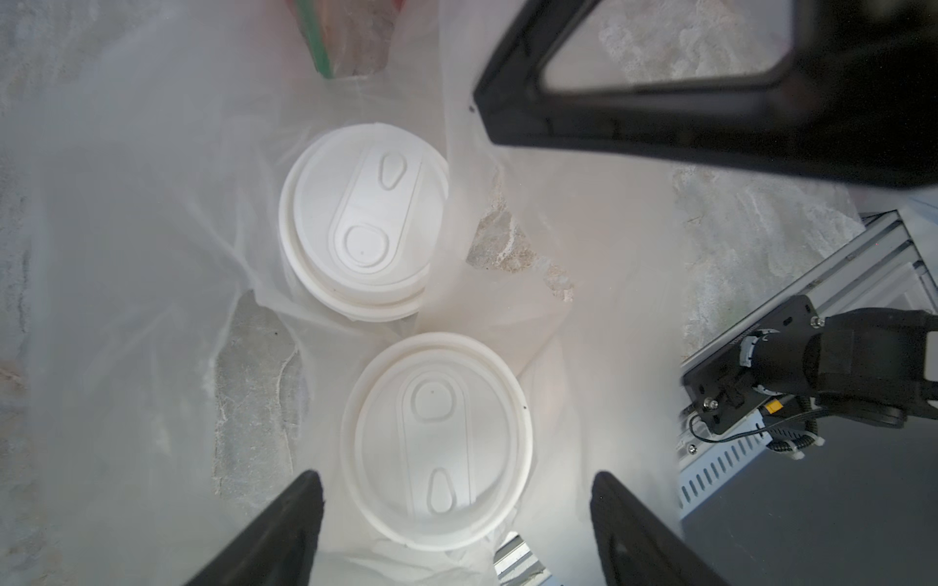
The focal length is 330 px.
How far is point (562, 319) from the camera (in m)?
0.35
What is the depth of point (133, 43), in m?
0.30
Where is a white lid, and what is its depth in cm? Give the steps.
Position in the image: (437, 420)
Edge pixels: (341, 441), (532, 441)
Size in the image = 532 - 341 = 191 px
Real size ~ 8.2 cm
Depth = focal length * real size / size in the image = 330 * 8.2 / 191 = 14.2 cm
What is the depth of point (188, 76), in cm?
30.5
